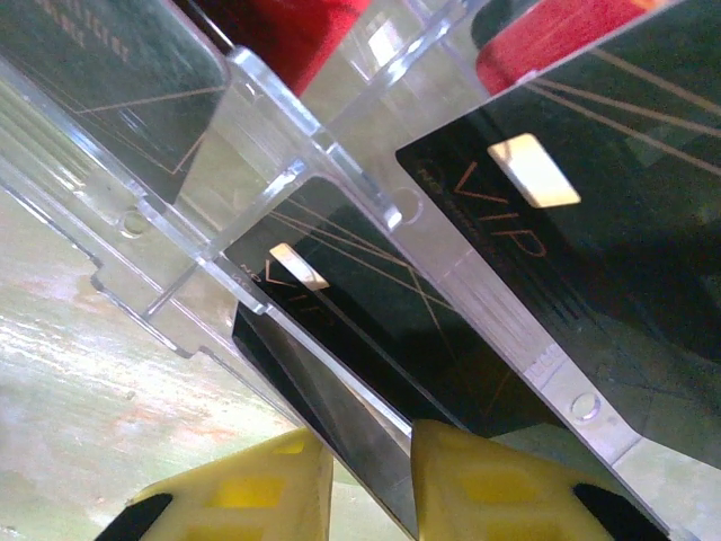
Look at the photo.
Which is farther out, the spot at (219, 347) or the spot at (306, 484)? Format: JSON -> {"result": "spot at (219, 347)"}
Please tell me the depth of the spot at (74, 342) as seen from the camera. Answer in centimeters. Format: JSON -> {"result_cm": 12.0}
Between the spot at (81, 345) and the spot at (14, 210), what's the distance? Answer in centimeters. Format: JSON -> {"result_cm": 3.9}
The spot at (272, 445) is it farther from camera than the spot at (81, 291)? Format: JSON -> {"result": false}
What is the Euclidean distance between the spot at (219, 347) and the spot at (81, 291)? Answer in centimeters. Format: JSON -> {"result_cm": 3.9}
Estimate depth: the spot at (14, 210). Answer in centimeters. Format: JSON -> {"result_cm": 11.0}
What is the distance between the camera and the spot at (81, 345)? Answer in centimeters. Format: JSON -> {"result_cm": 12.1}
